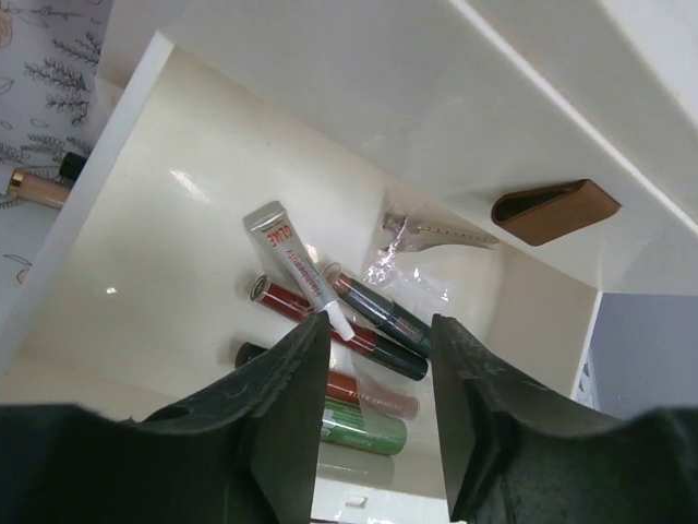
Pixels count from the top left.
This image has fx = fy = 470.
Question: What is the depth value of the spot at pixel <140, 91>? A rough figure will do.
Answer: I'd say 12 cm.

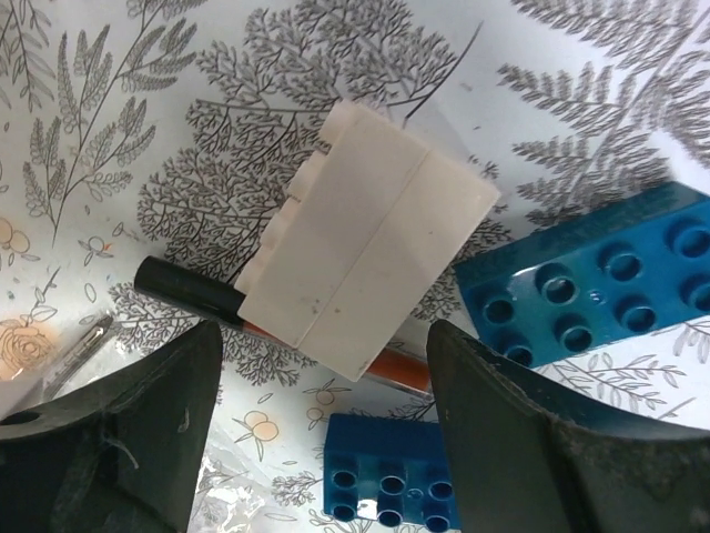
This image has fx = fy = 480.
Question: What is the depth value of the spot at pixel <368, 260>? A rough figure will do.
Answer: I'd say 12 cm.

